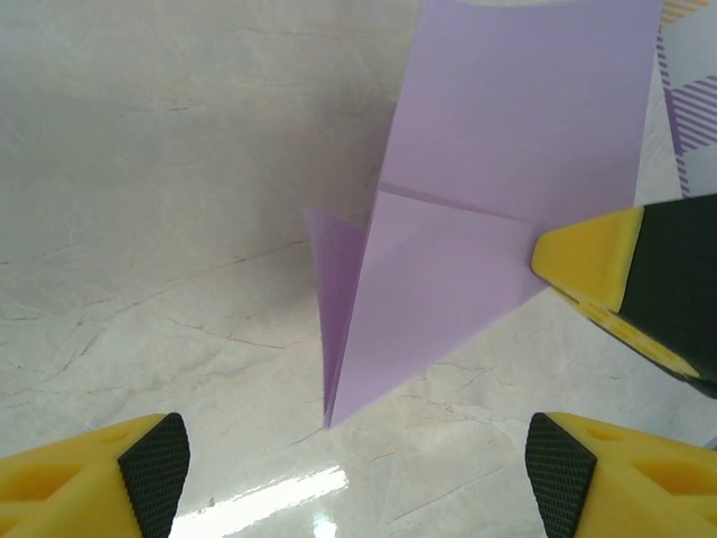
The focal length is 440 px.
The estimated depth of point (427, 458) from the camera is 28 centimeters.
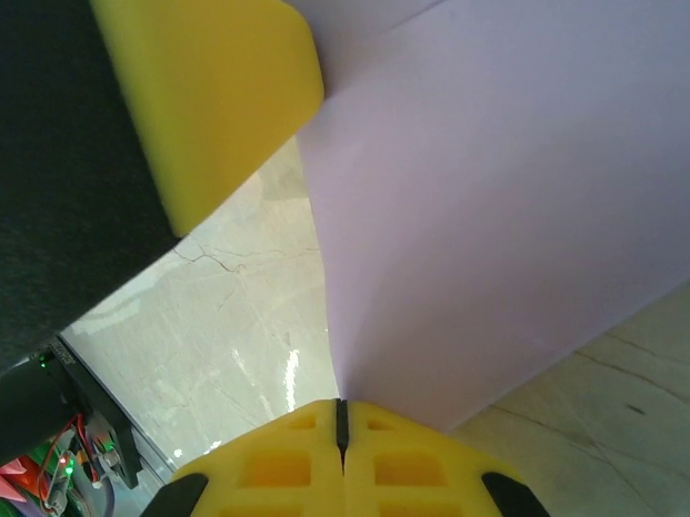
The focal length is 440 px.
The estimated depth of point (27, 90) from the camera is 4 centimeters.
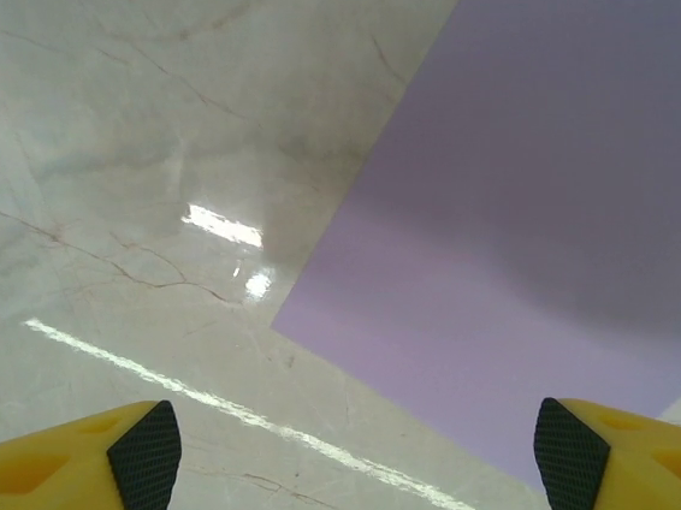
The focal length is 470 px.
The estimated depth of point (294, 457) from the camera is 15 centimeters.
